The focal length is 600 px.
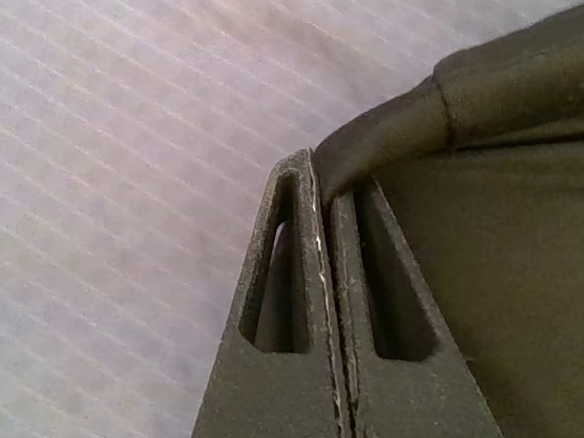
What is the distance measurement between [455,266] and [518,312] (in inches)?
0.73

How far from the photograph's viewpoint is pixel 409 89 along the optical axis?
165mm

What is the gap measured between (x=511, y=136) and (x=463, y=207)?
22mm

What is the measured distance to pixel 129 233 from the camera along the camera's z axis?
156mm

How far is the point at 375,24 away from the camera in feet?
0.56

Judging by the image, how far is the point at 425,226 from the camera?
0.15 m

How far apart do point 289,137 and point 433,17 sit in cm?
5.5

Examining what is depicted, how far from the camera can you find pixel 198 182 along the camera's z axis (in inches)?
6.25

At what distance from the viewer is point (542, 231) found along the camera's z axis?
6.10 inches

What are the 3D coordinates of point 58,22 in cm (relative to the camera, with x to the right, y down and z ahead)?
(-6.9, -5.8, 17.1)

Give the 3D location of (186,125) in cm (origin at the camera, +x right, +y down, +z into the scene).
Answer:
(-2.9, -2.6, 16.3)

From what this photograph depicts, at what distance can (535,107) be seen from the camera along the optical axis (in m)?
0.15

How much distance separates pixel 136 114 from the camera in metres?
0.16

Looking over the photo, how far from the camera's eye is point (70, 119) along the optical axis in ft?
0.54

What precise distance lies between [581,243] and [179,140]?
0.354 feet

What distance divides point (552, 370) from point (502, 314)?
0.02 meters

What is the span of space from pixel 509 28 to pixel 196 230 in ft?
0.34

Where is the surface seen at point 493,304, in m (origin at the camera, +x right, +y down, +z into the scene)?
(0.050, 0.021, 0.151)
